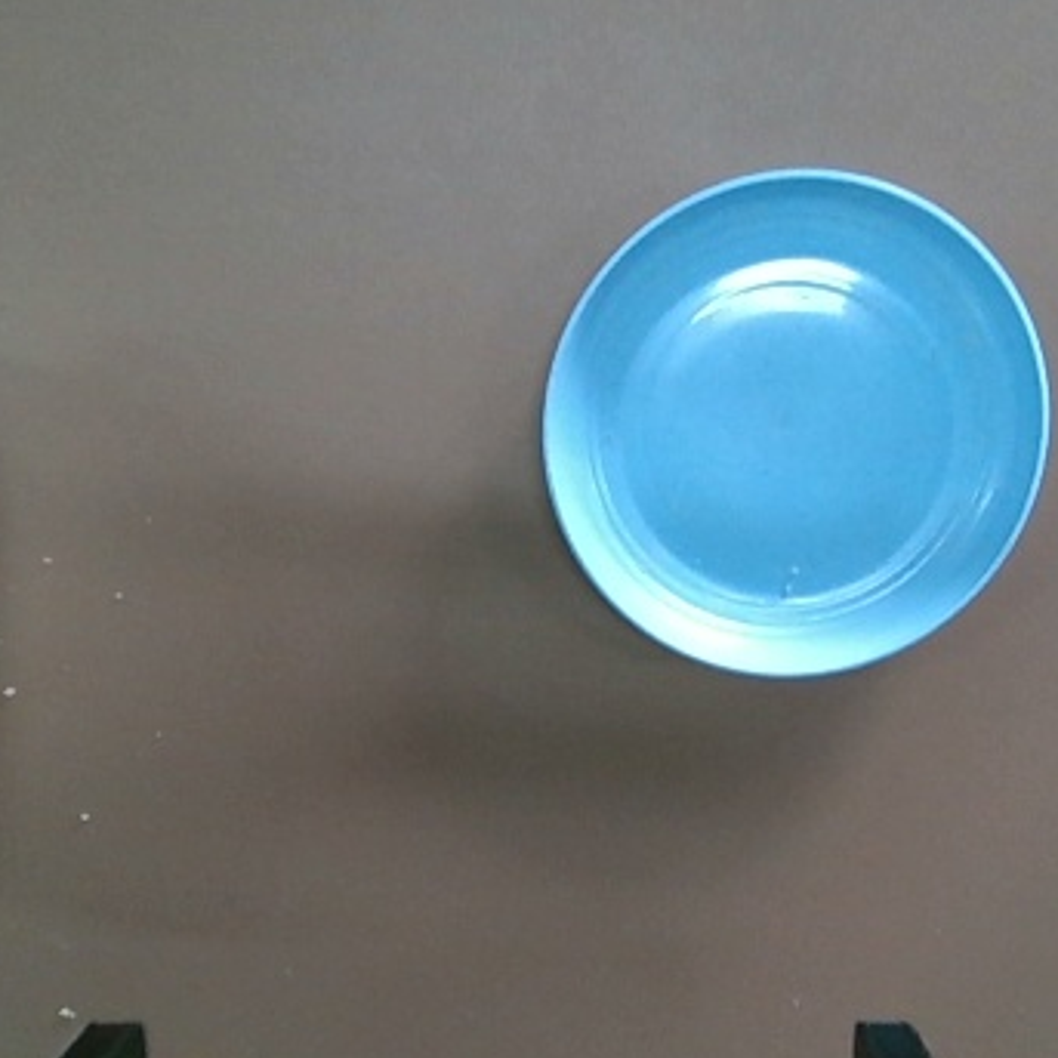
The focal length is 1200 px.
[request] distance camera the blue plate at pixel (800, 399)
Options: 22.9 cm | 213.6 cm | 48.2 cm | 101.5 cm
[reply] 48.2 cm
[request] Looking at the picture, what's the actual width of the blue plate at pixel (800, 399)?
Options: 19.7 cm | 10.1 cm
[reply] 19.7 cm
